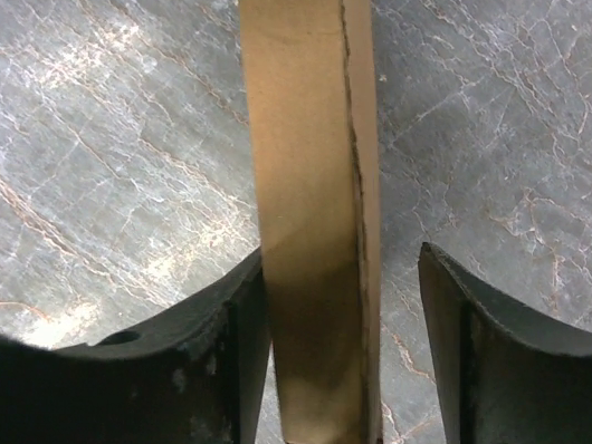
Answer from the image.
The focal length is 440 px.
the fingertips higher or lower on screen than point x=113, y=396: higher
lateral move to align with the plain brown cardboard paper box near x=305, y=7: 0.7 cm to the left
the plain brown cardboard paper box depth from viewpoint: 8.7 cm
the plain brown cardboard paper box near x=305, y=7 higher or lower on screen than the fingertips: higher
